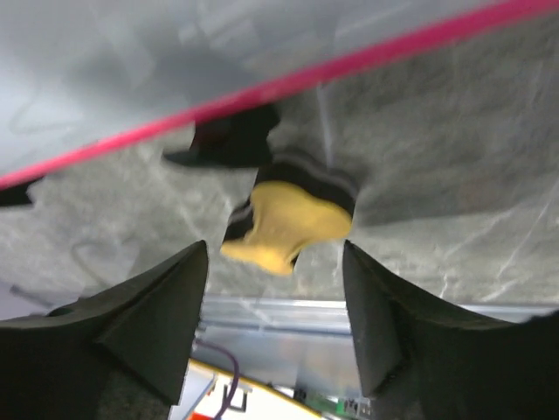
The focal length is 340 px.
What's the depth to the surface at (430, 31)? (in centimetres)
5.4 cm
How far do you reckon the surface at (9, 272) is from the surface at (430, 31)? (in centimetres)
57.3 cm
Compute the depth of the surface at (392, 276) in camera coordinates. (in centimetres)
10.5 cm
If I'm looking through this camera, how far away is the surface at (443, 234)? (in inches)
5.6 in
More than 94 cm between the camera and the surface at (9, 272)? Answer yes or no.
no
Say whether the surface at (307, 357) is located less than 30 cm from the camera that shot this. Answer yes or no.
no
